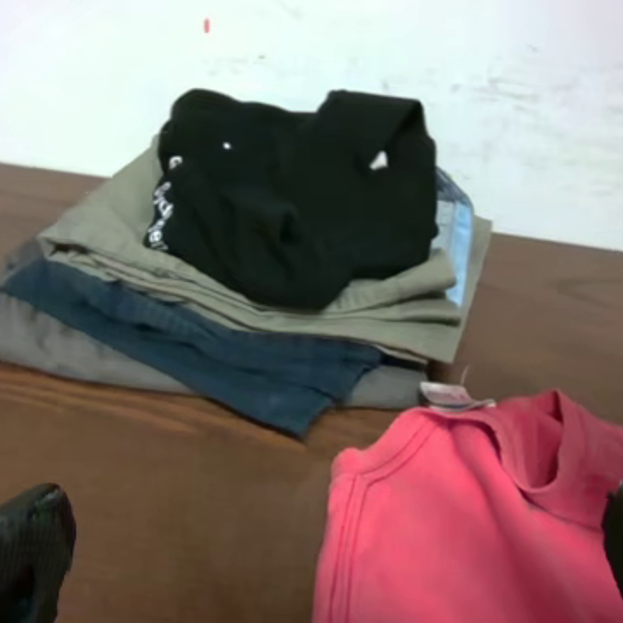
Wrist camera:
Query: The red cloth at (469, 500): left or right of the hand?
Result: right
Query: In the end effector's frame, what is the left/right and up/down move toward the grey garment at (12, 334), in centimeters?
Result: left: 20.0 cm; down: 9.0 cm
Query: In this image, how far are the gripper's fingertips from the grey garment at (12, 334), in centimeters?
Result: about 31.7 cm
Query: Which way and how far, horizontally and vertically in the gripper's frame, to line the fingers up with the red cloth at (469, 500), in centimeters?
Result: right: 6.3 cm; down: 13.2 cm
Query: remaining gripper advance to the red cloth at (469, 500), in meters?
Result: about 0.136 m
